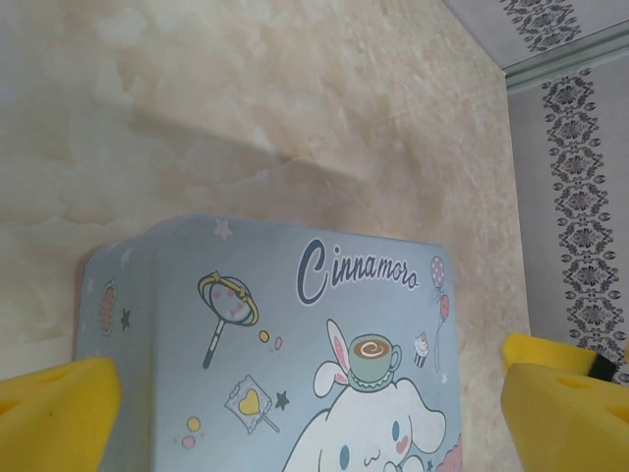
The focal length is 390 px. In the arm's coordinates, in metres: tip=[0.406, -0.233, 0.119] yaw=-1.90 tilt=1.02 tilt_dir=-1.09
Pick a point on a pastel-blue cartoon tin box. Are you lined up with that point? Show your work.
Pastel-blue cartoon tin box: pixel (273, 348)
Spot straight below the gripper: (241, 370)
Gap right in the image ≈ 0.012 m
Gap up in the image ≈ 0.006 m
Image right, in the arm's axes = (cos(yaw), sin(yaw)) = (cos(-1.90), sin(-1.90)) = (-0.323, -0.946)
Image up, in the arm's axes = (-sin(yaw), cos(yaw)) = (0.946, -0.323)
Move = gap right · image right + gap up · image up = 0.012 · (-0.323, -0.946) + 0.006 · (0.946, -0.323) = (0.002, -0.013) m
Target = tip + move = (0.406, -0.233) + (0.002, -0.013) = (0.408, -0.246) m
Distance to move = √(0.002² + (-0.013)²) = 0.013 m
Lined up (within 0.02 m)? 0.013 < 0.02, so yes
